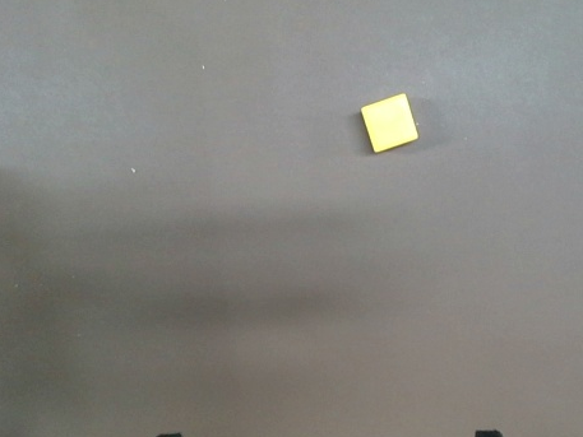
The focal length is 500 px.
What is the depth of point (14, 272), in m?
0.635
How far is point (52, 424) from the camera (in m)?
0.689
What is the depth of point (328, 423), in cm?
67.1
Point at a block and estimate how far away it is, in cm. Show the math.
Location: (389, 121)
Opposite edges: (382, 100), (397, 147)
Size in the image = sqrt((397 - 382)^2 + (147 - 100)^2) = 49 px
Real size: about 5.3 cm
Depth = focal length * real size / size in the image = 500 * 5.3 / 49 = 54.1 cm
